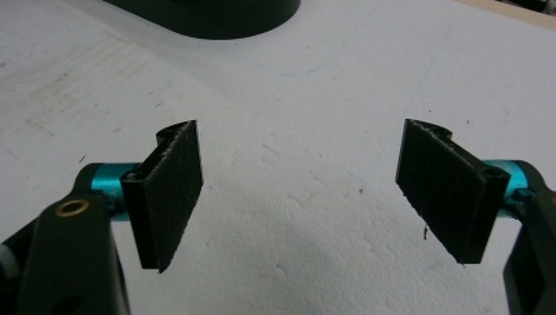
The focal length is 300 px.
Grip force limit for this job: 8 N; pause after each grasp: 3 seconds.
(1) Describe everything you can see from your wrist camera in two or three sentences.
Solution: Two black gripper fingers with flat pads and shiny teal parts reach in from the left and right, with an empty gap between them. Below them is a white, slightly textured surface with scuffs and small dark specks. A dark object with a rounded edge is partly visible at the top, and a light brown strip shows in the top right corner.
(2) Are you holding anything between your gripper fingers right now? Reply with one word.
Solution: No
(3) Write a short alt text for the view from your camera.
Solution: An open black gripper with teal accents above a scuffed white surface.
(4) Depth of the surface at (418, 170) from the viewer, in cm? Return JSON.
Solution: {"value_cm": 9.7}
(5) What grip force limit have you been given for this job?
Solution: 8 N
